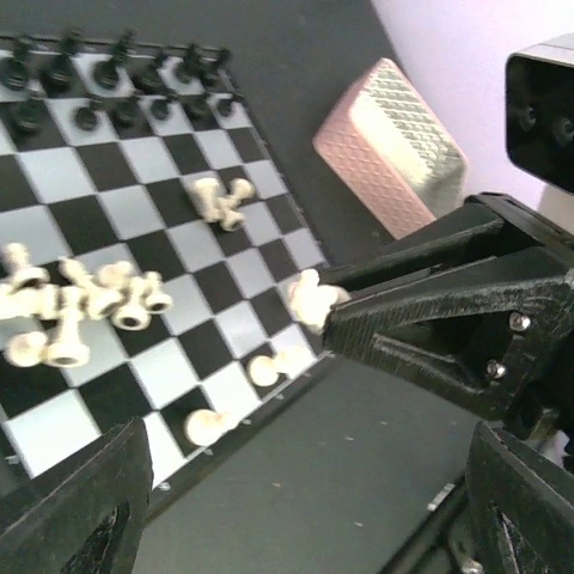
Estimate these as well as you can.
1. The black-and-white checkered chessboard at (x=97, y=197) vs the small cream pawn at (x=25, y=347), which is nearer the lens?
That would be the small cream pawn.
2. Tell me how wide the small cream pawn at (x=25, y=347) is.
Something like 1.9 centimetres.
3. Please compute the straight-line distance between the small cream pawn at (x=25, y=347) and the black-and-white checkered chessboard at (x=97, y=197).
I get 10.1 centimetres.
